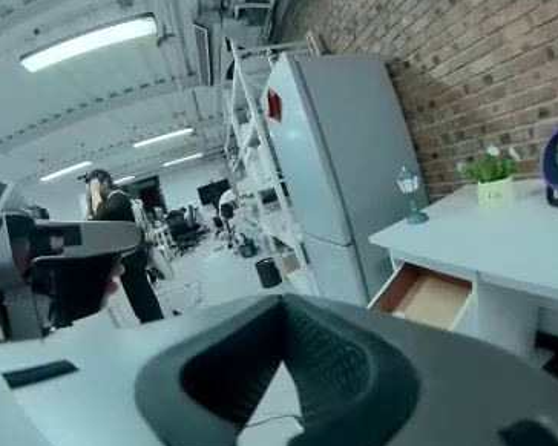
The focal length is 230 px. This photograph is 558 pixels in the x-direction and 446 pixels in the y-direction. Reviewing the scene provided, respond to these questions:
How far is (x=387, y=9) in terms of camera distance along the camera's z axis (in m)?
0.783

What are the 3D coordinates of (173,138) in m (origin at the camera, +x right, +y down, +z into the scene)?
(-2.046, -1.576, 4.028)

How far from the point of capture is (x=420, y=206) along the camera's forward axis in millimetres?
1043

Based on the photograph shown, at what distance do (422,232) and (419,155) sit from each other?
648 millimetres

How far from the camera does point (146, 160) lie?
392.7 centimetres

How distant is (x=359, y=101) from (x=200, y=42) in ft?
6.748

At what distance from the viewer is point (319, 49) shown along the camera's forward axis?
53.72 inches

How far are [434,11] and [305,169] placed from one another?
0.907 metres

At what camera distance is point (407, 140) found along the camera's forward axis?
3.230ft

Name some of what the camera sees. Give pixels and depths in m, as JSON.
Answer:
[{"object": "drawer", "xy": [423, 293], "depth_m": 0.707}]

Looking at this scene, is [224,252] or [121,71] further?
[224,252]

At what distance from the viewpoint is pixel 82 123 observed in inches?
111.74

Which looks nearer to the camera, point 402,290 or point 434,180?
point 402,290

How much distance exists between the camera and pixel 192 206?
430.7 cm

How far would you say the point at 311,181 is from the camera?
100.1 centimetres

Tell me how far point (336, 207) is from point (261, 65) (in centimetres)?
122.6

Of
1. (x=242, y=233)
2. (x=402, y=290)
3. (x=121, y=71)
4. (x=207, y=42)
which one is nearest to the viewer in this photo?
(x=402, y=290)

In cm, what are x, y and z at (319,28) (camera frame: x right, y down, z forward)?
(30.0, -142.0, 131.7)
